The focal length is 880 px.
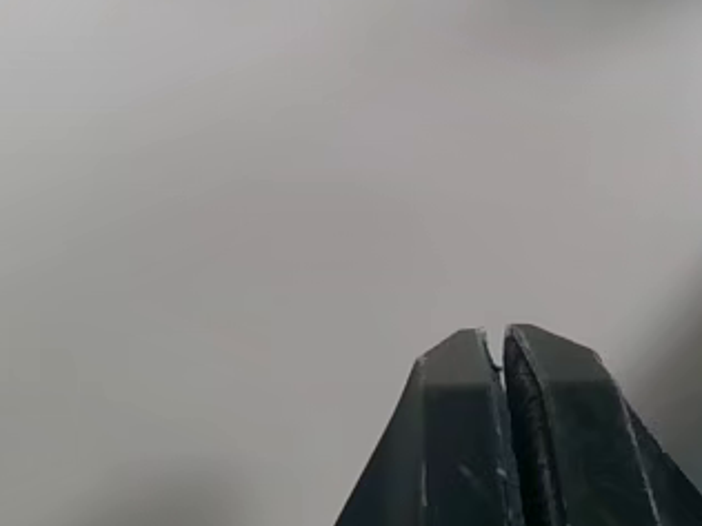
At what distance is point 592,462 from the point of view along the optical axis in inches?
2.63

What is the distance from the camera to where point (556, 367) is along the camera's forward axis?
0.256 ft

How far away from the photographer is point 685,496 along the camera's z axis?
0.066 metres

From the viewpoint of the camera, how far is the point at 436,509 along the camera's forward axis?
0.064 metres

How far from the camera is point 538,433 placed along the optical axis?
71 mm

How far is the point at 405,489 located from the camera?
0.068 metres

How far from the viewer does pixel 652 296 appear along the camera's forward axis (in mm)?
165

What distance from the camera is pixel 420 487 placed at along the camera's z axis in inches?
2.63

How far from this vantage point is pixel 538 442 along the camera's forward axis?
70mm
